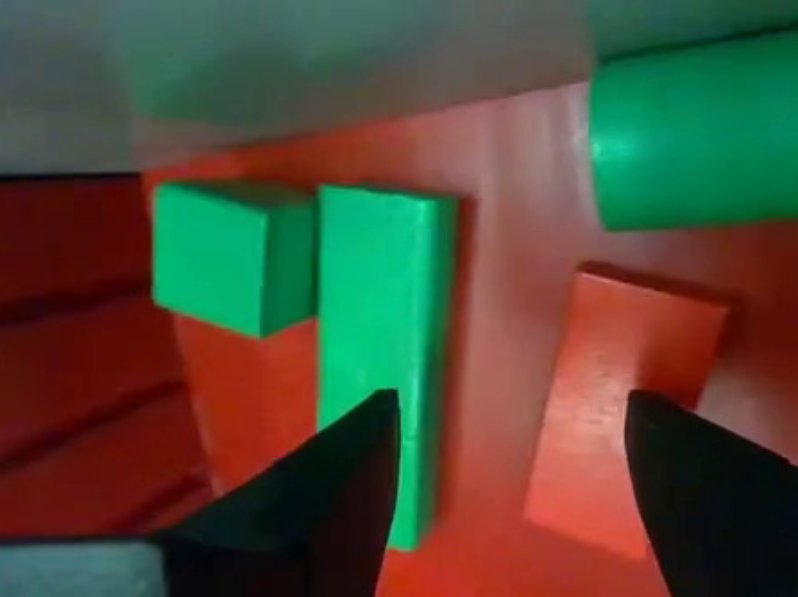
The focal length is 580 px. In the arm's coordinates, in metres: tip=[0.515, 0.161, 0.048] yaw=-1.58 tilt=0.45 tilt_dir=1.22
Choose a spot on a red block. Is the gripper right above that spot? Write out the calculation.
Red block: pixel (643, 331)
Spot straight below the gripper: (565, 380)
Offset right in the image ≈ 0.016 m
Offset up in the image ≈ 0.013 m
Image right, in the arm's axes = (cos(yaw), sin(yaw)) = (cos(-1.58), sin(-1.58)) = (-0.009, -1.000)
Image up, in the arm's axes = (-sin(yaw), cos(yaw)) = (1.000, -0.009)
Move = offset right × image right + offset up × image up = 0.016 × (-0.009, -1.000) + 0.013 × (1.000, -0.009) = (0.013, -0.016) m
Goal = tip + move = (0.515, 0.161) + (0.013, -0.016) = (0.528, 0.145) m
Length of the move = √(0.013² + (-0.016)²) = 0.021 m
Lined up (within 0.02 m)? 0.021 ≥ 0.02, so no
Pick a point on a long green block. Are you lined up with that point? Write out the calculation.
Long green block: pixel (389, 229)
Spot straight below the gripper: (565, 380)
Offset right in the image ≈ -0.039 m
Offset up in the image ≈ 0.034 m
Image right, in the arm's axes = (cos(yaw), sin(yaw)) = (cos(-1.58), sin(-1.58)) = (-0.009, -1.000)
Image up, in the arm's axes = (-sin(yaw), cos(yaw)) = (1.000, -0.009)
Move = offset right × image right + offset up × image up = -0.039 × (-0.009, -1.000) + 0.034 × (1.000, -0.009) = (0.034, 0.039) m
Goal = tip + move = (0.515, 0.161) + (0.034, 0.039) = (0.549, 0.200) m
Length of the move = √(0.034² + 0.039²) = 0.052 m
Lined up (within 0.02 m)? 0.052 ≥ 0.02, so no
